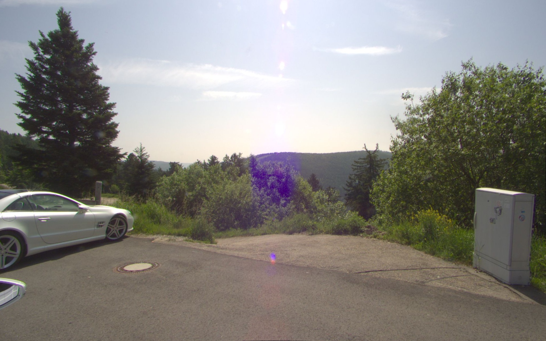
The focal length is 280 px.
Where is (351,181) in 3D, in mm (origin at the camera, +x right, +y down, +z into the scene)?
(16634, 1158, 59589)

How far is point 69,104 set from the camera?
1746cm

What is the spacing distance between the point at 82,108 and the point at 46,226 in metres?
17.0

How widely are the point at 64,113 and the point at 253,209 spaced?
42.1 ft

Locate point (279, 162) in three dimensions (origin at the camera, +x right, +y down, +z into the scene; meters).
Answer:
(0.41, -0.88, 19.38)

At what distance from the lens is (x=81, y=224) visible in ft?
19.9

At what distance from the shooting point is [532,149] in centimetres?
733

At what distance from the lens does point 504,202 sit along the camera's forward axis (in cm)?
424

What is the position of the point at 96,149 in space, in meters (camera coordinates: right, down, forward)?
(-10.94, -1.53, 17.31)

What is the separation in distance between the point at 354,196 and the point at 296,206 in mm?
39697

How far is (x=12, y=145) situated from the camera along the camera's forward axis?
52.8ft

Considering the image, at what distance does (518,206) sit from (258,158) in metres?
15.6

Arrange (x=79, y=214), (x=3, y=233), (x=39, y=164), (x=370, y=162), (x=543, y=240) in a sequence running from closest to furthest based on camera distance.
1. (x=3, y=233)
2. (x=543, y=240)
3. (x=79, y=214)
4. (x=39, y=164)
5. (x=370, y=162)

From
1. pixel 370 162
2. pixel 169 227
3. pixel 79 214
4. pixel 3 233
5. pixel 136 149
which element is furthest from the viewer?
pixel 370 162

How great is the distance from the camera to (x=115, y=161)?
19.1 m

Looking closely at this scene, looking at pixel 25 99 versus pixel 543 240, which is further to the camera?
pixel 25 99

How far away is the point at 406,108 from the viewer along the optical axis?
958 cm

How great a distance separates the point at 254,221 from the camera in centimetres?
1503

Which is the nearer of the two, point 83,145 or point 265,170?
point 265,170

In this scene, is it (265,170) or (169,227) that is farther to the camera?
(265,170)

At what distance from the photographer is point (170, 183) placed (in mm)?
23974

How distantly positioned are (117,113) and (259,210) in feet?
40.1

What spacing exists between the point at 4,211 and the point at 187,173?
66.1 ft
